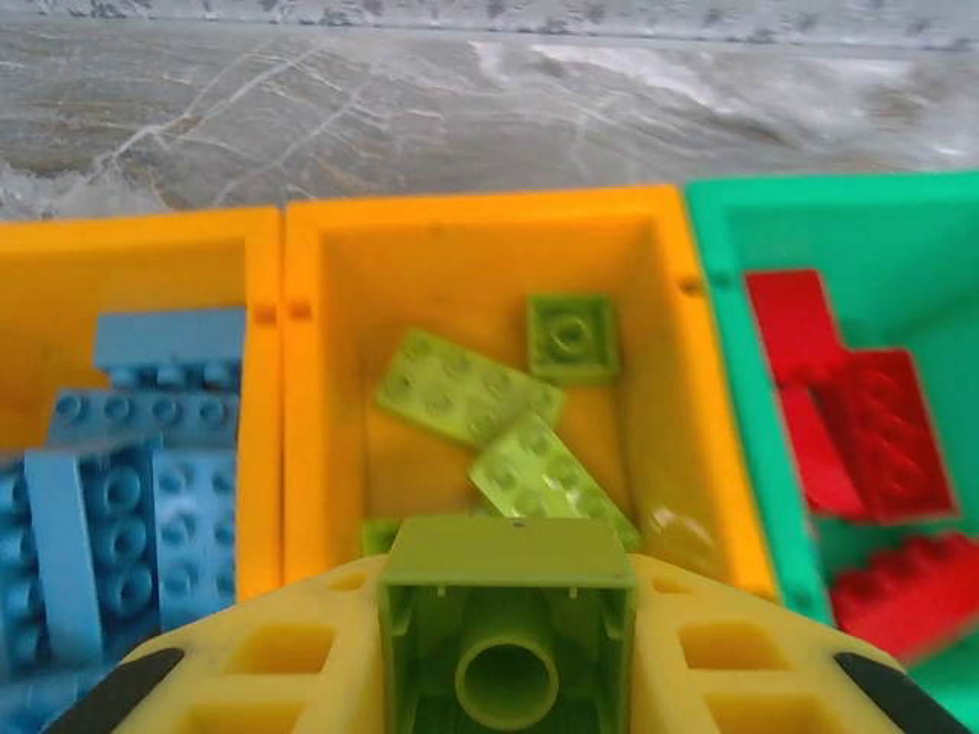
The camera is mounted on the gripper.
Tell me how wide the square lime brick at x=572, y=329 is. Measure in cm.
3.3 cm
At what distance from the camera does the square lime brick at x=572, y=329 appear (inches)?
8.9 in
